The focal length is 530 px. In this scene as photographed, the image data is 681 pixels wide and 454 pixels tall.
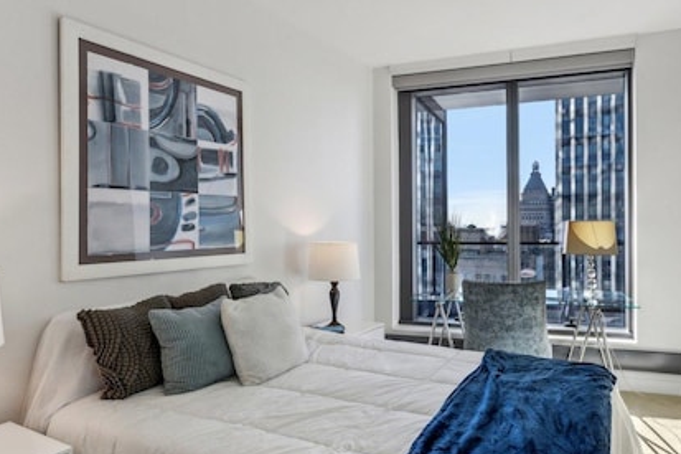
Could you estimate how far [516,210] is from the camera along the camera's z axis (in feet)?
15.1

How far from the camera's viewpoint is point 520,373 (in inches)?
87.9

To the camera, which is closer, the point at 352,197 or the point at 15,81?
the point at 15,81

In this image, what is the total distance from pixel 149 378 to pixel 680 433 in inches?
121

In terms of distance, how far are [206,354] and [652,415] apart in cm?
297

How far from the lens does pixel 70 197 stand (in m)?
2.32

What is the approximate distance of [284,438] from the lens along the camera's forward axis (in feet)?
5.64

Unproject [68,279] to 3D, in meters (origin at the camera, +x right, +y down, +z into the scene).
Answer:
(-1.14, 0.22, 2.31)

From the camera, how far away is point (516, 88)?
4565 millimetres

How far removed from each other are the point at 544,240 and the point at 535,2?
6.60ft

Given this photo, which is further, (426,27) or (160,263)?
(426,27)

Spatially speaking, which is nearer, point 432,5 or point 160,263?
point 160,263

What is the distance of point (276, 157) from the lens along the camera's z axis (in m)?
3.58

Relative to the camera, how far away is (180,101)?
2.84m

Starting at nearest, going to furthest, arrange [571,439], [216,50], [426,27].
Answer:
1. [571,439]
2. [216,50]
3. [426,27]

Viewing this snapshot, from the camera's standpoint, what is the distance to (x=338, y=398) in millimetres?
2109

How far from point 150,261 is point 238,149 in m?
0.91

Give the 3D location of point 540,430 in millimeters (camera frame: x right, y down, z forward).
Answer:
(635, 644, 1635)

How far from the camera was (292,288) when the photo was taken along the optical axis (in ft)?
12.2

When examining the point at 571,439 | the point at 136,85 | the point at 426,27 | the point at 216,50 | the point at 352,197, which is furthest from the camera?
the point at 352,197

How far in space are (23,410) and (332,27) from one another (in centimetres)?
300

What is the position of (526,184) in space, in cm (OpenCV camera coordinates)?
(165, -38, 458)

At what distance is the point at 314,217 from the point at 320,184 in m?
0.27
